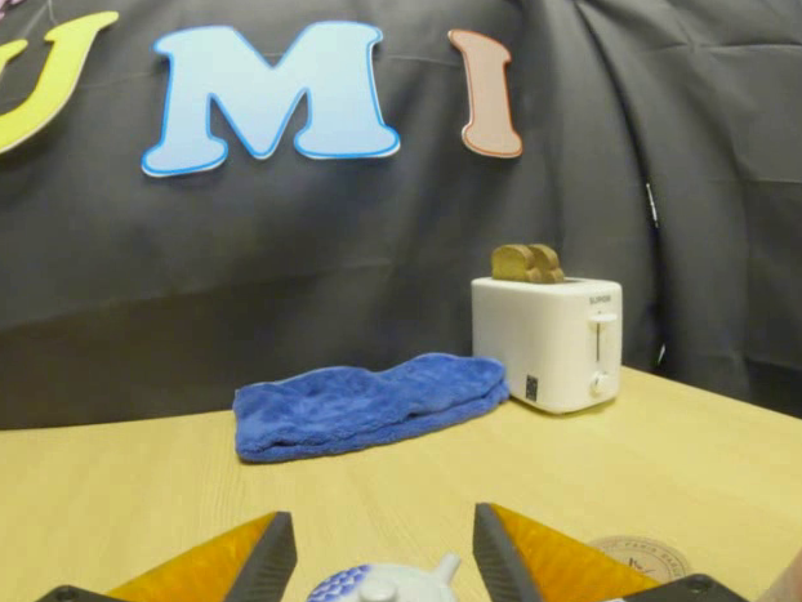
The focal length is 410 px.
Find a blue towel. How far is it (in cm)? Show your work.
Location: (341, 409)
Opposite edges: (238, 424), (506, 386)
Apparent span = sqrt((506 - 238)**2 + (424 - 386)**2) = 271 px
Real span ~ 32.8 cm
Depth = focal length * real span / apparent span = 410 * 32.8 / 271 = 49.6 cm
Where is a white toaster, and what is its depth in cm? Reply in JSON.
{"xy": [547, 325], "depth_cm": 42.5}
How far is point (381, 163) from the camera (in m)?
0.551
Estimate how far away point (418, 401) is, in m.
0.454
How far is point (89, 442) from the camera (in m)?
0.431
